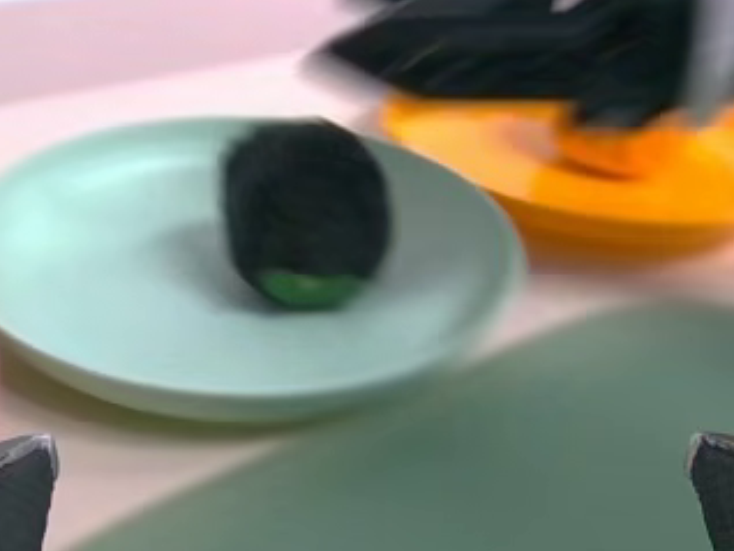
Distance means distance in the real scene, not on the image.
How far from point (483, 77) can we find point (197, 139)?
178 millimetres

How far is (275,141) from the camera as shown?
0.305 metres

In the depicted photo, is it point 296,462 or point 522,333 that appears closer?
point 296,462

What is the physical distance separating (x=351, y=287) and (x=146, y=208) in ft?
0.323

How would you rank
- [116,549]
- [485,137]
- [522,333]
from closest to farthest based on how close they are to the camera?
[116,549] < [522,333] < [485,137]

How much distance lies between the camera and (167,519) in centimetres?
22.3

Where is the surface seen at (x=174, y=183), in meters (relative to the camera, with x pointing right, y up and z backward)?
(-0.079, 0.037, -0.377)

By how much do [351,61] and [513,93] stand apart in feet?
0.143

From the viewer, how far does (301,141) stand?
30.3cm

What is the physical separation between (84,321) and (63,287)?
0.024 metres

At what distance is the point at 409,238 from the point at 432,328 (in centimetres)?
5.8

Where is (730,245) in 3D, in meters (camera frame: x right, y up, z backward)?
(0.148, 0.011, -0.389)

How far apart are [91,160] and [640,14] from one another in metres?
0.214

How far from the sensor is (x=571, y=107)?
0.276 m

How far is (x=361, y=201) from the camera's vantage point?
30.7 cm

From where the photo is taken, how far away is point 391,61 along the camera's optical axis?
0.248 m

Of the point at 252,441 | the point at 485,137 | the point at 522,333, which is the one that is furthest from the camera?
the point at 485,137

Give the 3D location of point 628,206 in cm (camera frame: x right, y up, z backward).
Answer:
(11.3, 2.9, -41.3)

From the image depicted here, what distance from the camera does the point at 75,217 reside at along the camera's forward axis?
0.346 metres

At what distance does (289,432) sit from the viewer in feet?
0.851

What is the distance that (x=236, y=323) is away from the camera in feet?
0.994

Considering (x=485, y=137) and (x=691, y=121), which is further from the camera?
(x=485, y=137)
